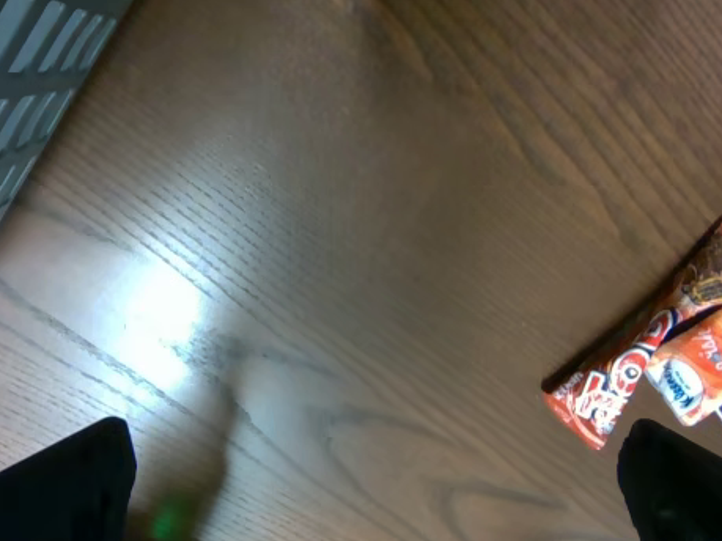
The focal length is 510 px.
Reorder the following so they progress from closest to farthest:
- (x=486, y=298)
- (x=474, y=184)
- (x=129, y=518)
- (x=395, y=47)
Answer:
(x=395, y=47) → (x=474, y=184) → (x=486, y=298) → (x=129, y=518)

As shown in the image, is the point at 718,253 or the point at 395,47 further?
the point at 718,253

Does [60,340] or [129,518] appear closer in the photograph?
[60,340]

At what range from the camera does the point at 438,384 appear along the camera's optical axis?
0.352m

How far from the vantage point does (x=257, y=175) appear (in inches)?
11.75

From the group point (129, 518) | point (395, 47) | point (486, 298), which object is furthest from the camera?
point (129, 518)

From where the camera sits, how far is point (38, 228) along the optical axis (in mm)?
296

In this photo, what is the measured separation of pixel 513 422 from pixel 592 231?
0.481 feet

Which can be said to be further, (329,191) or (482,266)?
(482,266)

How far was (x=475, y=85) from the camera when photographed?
0.967 feet

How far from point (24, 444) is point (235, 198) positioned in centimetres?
21.6

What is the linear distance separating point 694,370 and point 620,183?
12.8 centimetres

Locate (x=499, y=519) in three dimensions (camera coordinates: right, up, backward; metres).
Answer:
(0.108, -0.194, -0.393)

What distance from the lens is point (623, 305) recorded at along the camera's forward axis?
34.8cm

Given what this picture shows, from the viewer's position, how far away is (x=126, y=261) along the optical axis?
30.7cm

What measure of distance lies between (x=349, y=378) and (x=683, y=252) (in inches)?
9.55

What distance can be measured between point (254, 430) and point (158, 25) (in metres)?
0.253

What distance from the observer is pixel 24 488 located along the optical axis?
7.0 centimetres

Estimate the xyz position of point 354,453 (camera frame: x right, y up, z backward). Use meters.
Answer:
(-0.004, -0.130, -0.362)

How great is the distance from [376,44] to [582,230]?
0.174 meters

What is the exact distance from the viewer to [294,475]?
0.363 meters

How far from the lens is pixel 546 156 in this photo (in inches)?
12.26

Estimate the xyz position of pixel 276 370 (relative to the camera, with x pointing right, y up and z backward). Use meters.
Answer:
(-0.055, -0.065, -0.337)
